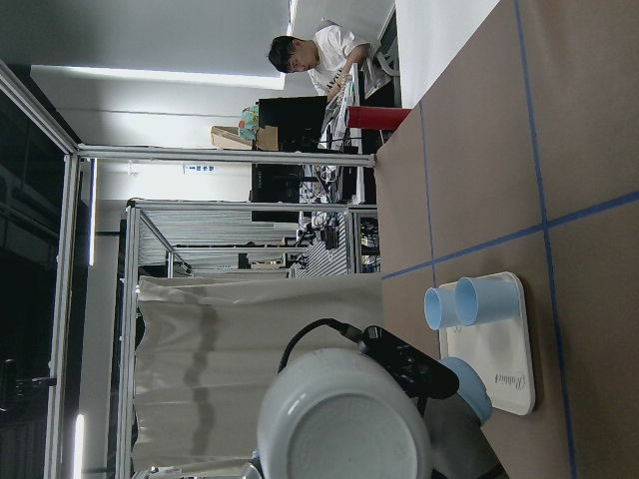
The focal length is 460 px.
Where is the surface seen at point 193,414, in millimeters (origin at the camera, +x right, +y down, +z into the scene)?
(-513, 712, 1859)

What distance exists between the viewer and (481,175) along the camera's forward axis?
84.1cm

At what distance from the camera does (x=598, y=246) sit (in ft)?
1.86

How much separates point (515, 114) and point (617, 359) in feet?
1.30

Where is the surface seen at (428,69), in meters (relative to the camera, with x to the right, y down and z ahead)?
(0.308, -0.482, 1.316)

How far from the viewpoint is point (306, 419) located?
0.31 metres

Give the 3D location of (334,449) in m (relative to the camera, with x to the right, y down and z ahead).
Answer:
(0.010, 0.143, 0.311)

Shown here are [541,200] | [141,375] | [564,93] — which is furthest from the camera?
[141,375]

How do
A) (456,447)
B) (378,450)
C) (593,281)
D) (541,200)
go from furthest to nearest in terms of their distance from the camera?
1. (541,200)
2. (593,281)
3. (456,447)
4. (378,450)

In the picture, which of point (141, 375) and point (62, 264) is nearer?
point (62, 264)

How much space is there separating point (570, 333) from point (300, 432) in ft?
1.53

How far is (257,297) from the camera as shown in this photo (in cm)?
192.9

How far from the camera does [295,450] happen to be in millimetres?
305

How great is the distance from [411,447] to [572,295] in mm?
411

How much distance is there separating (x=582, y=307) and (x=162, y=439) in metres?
1.72

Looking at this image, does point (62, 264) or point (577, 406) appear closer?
point (577, 406)

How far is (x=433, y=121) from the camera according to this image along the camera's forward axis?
1052mm

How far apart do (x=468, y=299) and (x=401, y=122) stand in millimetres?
762

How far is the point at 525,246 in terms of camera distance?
0.71 metres

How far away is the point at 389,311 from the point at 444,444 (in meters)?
0.93

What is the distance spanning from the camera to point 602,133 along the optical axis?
1.831 ft

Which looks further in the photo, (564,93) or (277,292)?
(277,292)

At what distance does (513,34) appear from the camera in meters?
0.74
